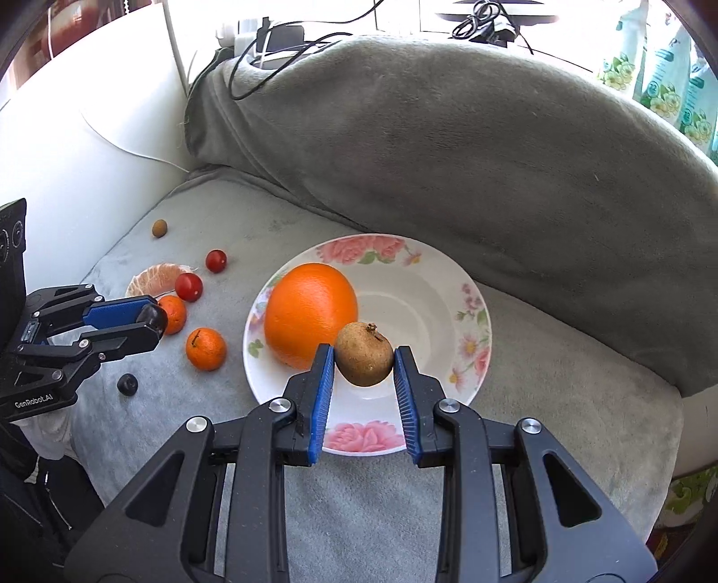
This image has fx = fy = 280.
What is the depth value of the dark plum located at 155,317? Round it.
I'd estimate 0.13 metres.
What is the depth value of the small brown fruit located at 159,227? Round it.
I'd estimate 0.33 metres.
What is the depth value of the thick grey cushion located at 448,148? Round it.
I'd estimate 0.17 metres.
